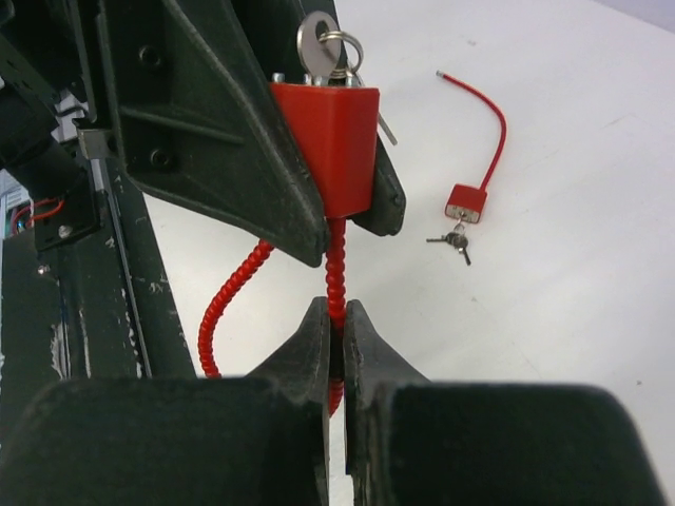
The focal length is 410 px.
[request] Is pixel column 428, row 55 at a shallower depth than pixel column 557, row 300?
[reply] No.
[request] What's the depth to pixel column 179, row 322? Answer in centimetres. Round it. Tell me briefly.
[reply] Roughly 40 cm from the viewpoint.
[request] What's farther from the viewpoint: pixel column 204, row 193 or pixel column 603, row 435? Tell me briefly.
[reply] I think pixel column 204, row 193.
[request] Which of pixel column 635, row 335 or pixel column 378, row 208 is the shorter distance from the camera? Tell me briefly.
[reply] It looks like pixel column 378, row 208 is nearer.
